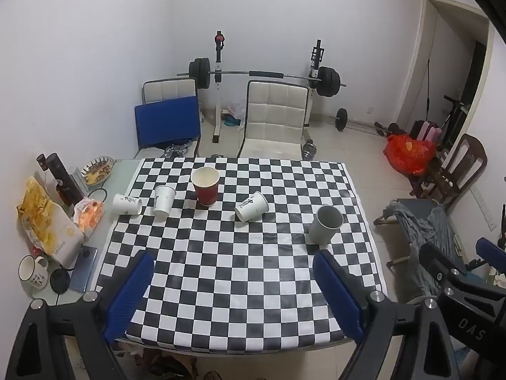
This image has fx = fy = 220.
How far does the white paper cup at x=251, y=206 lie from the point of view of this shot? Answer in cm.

62.9 centimeters.

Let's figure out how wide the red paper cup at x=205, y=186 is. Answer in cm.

7.3 centimeters.

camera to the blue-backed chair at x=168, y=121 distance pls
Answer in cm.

134.6 centimeters.

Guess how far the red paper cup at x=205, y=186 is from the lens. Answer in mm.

616 millimeters.

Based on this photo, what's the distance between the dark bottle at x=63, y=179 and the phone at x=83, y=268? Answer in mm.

298 millimeters.

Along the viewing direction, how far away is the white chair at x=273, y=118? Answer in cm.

134.7 centimeters.

